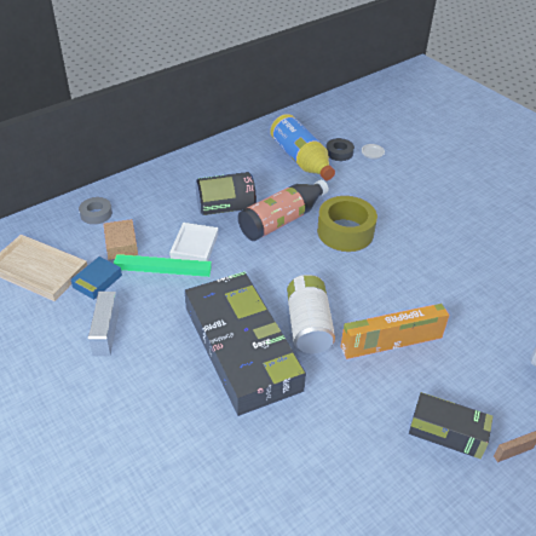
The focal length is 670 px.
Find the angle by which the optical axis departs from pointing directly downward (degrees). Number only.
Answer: 45
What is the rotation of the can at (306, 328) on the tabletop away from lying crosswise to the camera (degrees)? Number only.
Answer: 86
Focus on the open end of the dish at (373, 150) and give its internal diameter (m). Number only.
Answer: 0.05
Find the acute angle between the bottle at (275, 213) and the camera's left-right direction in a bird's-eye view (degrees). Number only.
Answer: 40
